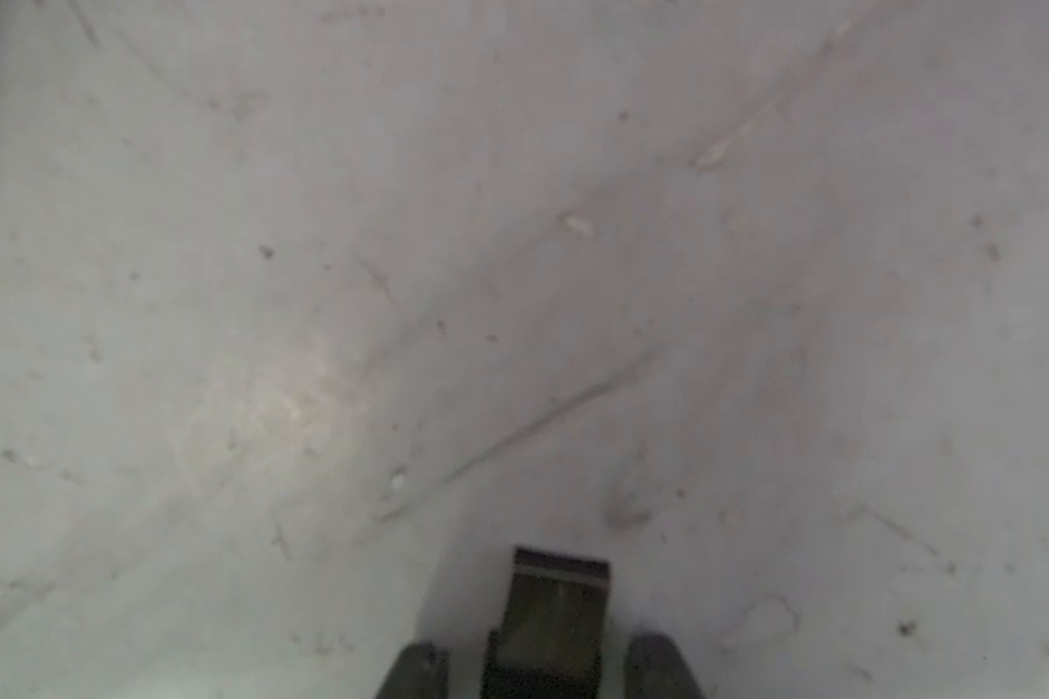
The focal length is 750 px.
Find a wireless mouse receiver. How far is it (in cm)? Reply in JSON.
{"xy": [544, 634], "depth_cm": 9.3}
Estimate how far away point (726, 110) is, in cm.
7.5
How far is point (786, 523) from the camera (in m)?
0.089
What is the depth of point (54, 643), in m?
0.099
